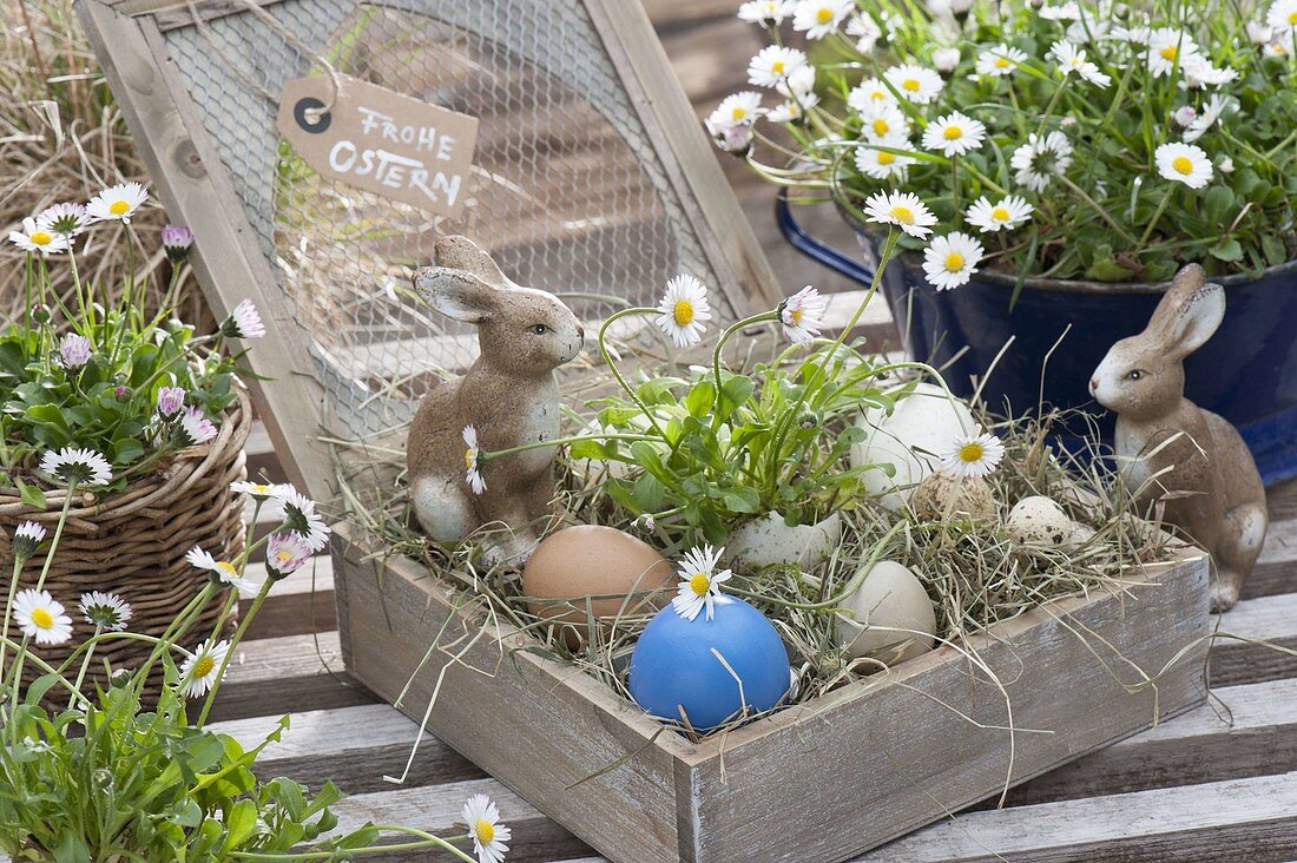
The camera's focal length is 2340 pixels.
(1) What is the length of the standing bunny figurine @ <1196, 433> at its widest or tallest, whichever is longer in meters? Leave out the unit.
Solution: 0.113
(2) Say the depth of the blue easter egg @ <699, 670>. In meters, please. Leave out the unit.
Solution: 0.734
(3) Which is nearer to us in this shot, the daisy stem @ <232, 649> or the standing bunny figurine @ <1196, 433>?
Solution: daisy stem
(4) Before I pick it up, is the brown egg @ <594, 577> wider than 0.07 meters? Return a boolean.
Solution: False
(5) How wide must the gripper open to fit around the blue easter egg @ <699, 670> in meters? Leave out the unit.
Solution: 0.050
